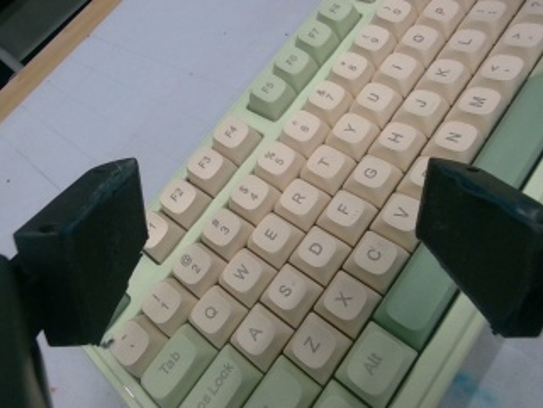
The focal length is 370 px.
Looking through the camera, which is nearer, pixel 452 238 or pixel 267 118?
pixel 452 238

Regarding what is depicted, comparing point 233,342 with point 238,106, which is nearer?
point 233,342

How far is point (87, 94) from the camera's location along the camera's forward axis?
29.4 centimetres

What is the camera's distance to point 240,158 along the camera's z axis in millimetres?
170

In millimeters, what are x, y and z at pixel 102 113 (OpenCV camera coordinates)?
(-128, -69, 276)

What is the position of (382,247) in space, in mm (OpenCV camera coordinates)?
(39, 15, 132)

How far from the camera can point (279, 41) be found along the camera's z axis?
24.9 cm

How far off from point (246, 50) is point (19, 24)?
1480mm

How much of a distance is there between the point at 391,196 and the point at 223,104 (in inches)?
5.32

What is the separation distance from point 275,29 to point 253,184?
5.96 inches

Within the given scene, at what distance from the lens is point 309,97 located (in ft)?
0.551

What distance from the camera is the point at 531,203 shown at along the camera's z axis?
7.6 centimetres

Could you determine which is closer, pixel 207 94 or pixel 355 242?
pixel 355 242

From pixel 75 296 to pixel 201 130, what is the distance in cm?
17.6

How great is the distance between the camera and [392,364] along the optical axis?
0.378ft

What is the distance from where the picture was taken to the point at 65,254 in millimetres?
67

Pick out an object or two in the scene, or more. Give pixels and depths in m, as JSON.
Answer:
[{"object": "letter keys", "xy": [302, 223], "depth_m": 0.148}]

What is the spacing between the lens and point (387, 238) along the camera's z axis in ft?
0.454
